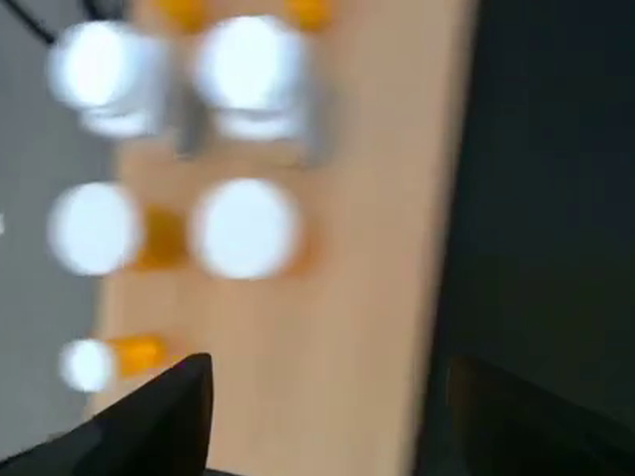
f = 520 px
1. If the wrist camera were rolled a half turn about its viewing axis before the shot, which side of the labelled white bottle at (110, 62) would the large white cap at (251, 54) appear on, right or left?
Left.
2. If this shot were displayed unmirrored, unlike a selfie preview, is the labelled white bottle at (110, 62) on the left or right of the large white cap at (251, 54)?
Left.
